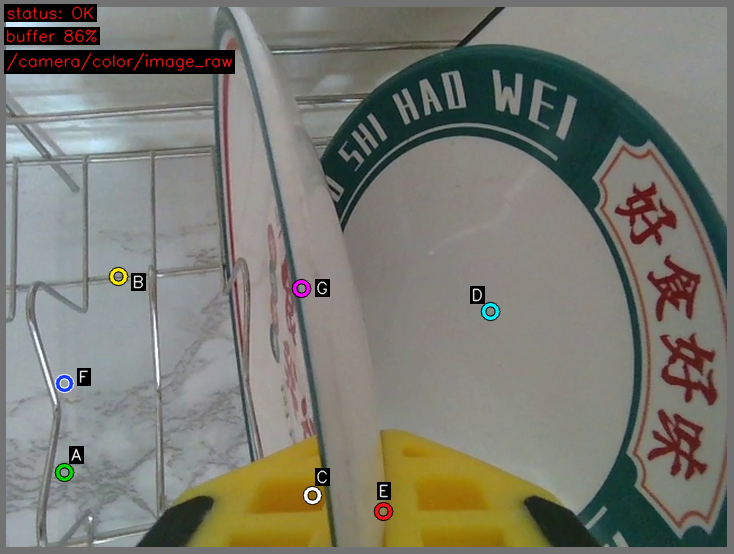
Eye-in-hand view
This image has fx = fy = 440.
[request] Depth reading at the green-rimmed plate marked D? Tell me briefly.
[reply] Its depth is about 13.4cm.
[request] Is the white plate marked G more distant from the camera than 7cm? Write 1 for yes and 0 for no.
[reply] 0
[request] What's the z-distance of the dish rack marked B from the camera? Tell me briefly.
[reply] The depth is 22.7cm.
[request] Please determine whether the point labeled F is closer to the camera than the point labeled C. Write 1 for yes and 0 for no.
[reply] 0
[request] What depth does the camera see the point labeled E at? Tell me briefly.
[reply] Looks like 6.1cm.
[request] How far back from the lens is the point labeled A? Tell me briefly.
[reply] I'd estimate 20.4cm.
